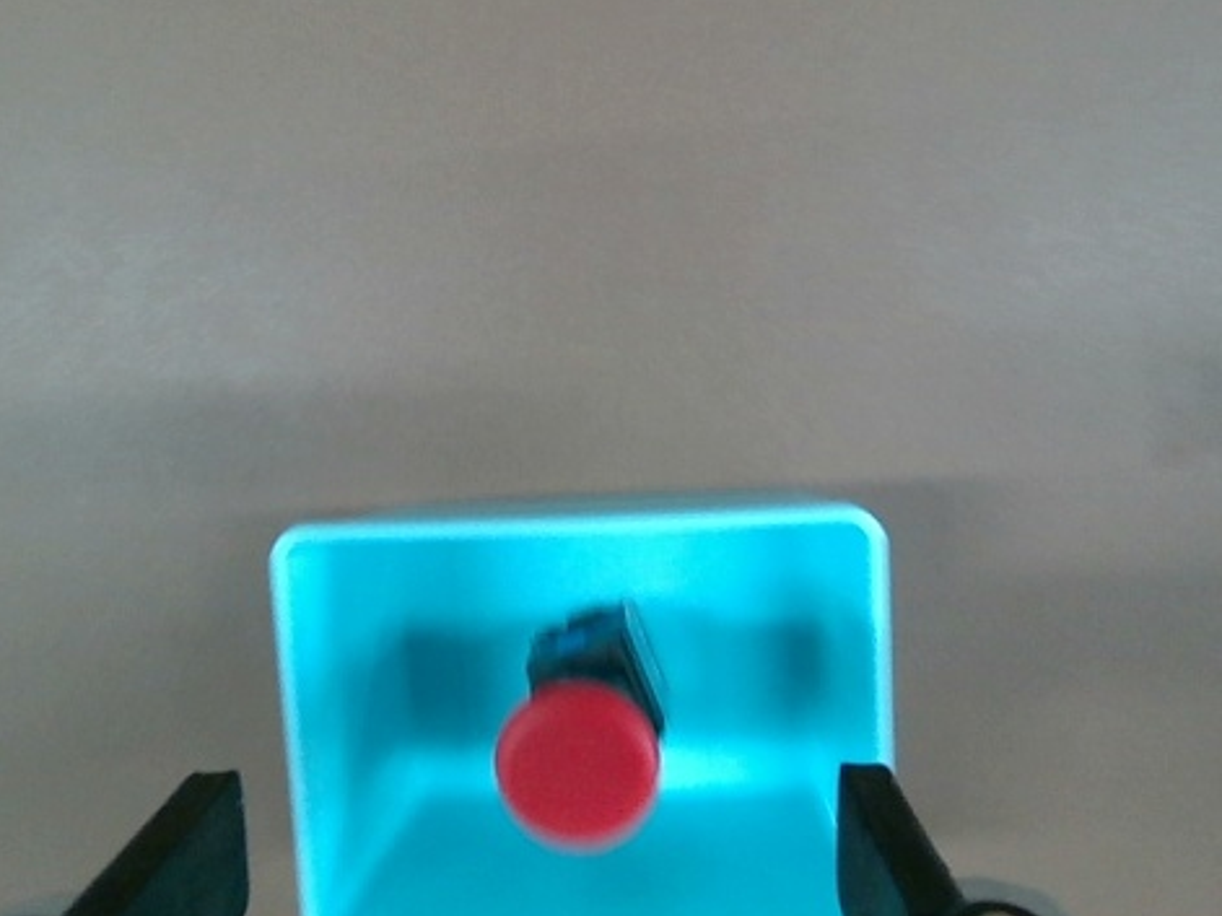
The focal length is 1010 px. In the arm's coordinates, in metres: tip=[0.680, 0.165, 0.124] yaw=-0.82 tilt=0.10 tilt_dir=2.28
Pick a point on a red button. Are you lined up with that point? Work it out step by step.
Red button: at (577, 761)
Spot straight below the gripper: (621, 577)
Offset right in the picture ≈ -0.004 m
Offset up in the picture ≈ -0.023 m
Picture right, in the arm's axes = (cos(yaw), sin(yaw)) = (cos(-0.82), sin(-0.82)) = (0.682, -0.731)
Picture up, in the arm's axes = (-sin(yaw), cos(yaw)) = (0.731, 0.682)
Move = offset right * picture right + offset up * picture up = -0.004 * (0.682, -0.731) + (-0.023) * (0.731, 0.682) = (-0.020, -0.013) m
New position = tip + move = (0.680, 0.165) + (-0.020, -0.013) = (0.660, 0.152) m
Length of the move = sqrt((-0.020)^2 + (-0.013)^2) = 0.024 m
Lined up (within 0.02 m)? 0.024 >= 0.02, so no
